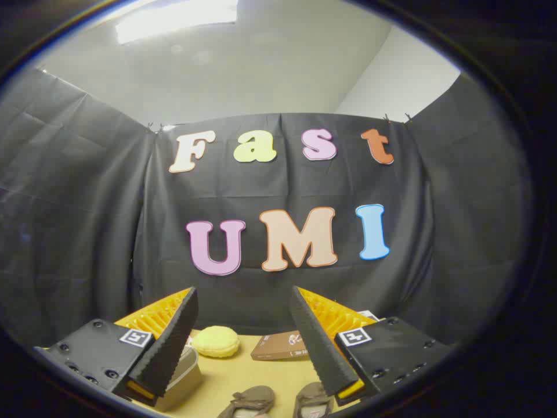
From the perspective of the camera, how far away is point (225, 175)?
3.246ft

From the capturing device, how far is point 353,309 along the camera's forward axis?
78.7cm

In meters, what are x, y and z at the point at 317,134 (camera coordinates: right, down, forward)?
(0.243, -0.506, 1.042)

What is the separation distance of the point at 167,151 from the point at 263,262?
99.3cm

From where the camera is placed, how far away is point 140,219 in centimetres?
87.9

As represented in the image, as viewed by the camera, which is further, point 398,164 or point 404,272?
point 398,164

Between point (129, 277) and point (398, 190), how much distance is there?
1595 mm

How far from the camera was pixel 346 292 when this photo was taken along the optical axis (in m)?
0.81

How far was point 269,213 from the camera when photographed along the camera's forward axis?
0.92 m

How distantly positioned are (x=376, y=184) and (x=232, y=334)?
41.41 inches

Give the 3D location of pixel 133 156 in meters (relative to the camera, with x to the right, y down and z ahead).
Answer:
(-0.907, -0.408, 0.918)

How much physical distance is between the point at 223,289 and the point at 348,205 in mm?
794

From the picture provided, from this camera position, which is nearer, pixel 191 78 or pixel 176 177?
pixel 176 177

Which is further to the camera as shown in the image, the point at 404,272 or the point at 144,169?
the point at 144,169

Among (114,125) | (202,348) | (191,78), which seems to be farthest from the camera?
(191,78)

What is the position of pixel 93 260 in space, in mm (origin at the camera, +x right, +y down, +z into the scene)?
(-870, 278, 550)

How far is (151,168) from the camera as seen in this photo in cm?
99.0

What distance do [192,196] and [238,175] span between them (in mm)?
288

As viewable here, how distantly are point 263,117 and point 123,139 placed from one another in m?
0.93

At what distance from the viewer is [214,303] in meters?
0.81

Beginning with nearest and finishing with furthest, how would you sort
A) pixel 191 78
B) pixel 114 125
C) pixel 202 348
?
pixel 202 348
pixel 114 125
pixel 191 78

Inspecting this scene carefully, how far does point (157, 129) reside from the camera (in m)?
1.28

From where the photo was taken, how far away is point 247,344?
1.811ft
